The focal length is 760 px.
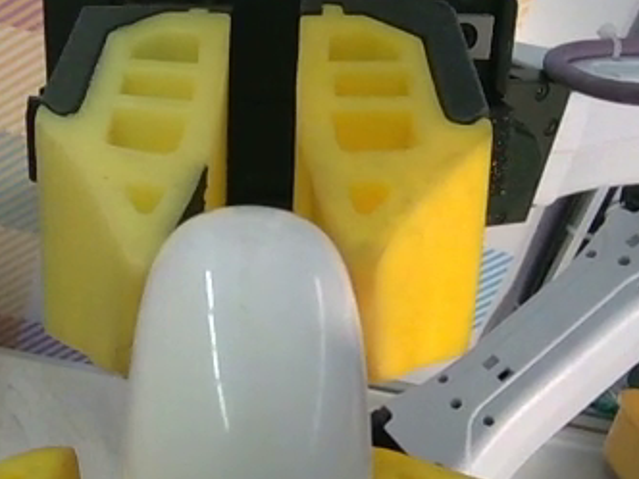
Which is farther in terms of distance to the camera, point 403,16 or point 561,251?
point 561,251

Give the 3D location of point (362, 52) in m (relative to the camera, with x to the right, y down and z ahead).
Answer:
(0.007, -0.029, 0.119)

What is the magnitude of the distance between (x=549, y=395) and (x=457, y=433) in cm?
5.1

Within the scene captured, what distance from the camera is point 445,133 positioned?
0.099 meters

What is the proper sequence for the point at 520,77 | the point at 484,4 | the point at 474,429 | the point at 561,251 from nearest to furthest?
the point at 484,4 → the point at 520,77 → the point at 474,429 → the point at 561,251

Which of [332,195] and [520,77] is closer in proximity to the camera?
[332,195]

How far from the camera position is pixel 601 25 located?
696 mm

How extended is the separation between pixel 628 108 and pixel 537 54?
45 mm

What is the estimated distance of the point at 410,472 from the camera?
0.083m

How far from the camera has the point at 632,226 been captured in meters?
0.444

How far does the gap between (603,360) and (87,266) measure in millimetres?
374

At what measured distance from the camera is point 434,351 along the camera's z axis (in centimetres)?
9.8

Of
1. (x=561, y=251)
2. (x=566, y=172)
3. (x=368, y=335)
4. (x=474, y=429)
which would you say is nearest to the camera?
(x=368, y=335)

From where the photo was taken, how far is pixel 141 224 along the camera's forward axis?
0.083 meters

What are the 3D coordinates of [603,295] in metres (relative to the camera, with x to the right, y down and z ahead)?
(0.146, 0.029, 0.422)

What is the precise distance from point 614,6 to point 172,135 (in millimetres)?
679

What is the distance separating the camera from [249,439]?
0.207 feet

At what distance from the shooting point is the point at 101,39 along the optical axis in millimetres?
115

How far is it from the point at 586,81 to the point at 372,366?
240 millimetres

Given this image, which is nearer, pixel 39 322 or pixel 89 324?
pixel 89 324

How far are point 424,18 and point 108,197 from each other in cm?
6.6

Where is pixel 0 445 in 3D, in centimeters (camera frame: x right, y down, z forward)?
(-22.3, 14.6, 51.1)

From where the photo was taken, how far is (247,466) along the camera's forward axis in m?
0.063
